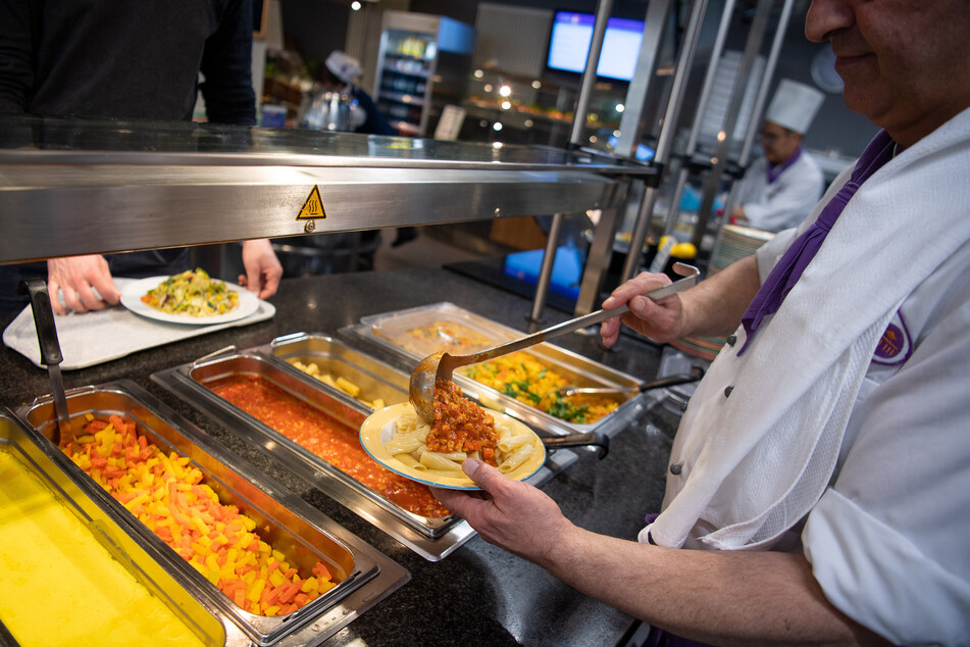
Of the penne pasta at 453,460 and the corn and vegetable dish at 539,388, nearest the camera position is the penne pasta.
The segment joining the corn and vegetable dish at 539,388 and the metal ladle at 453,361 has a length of 20.1 inches.
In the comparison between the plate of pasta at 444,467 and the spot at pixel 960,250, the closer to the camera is the spot at pixel 960,250.
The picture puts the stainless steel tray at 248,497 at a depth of 34.2 inches.
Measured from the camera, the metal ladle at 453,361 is 34.5 inches away.
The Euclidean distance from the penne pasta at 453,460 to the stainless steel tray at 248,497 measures 10.2 inches.
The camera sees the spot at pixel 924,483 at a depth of 21.8 inches.
